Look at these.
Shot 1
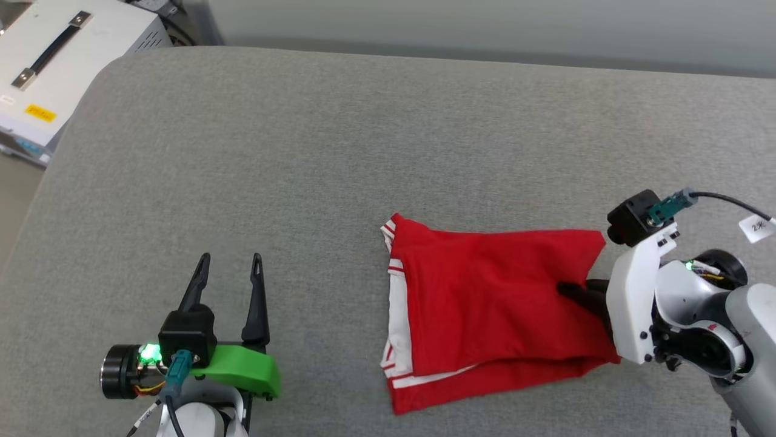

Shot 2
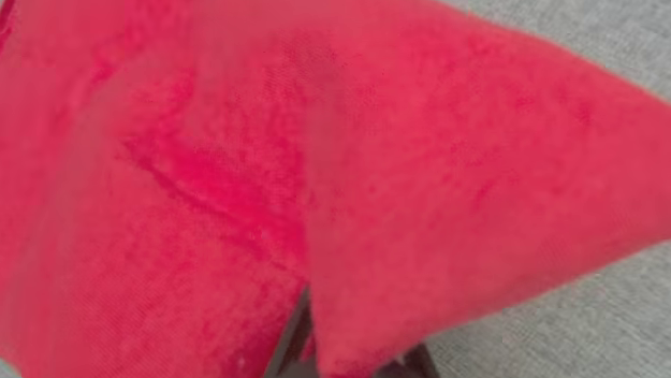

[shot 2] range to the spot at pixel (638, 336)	14.1 cm
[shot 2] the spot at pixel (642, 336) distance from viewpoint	14.1 cm
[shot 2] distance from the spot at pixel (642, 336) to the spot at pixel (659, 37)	8.5 cm
